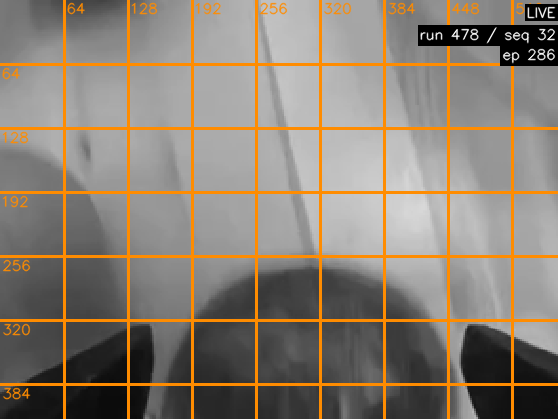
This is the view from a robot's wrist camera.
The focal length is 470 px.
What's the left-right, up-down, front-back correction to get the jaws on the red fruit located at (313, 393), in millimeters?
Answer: right 0 mm; down 9 mm; back 5 mm
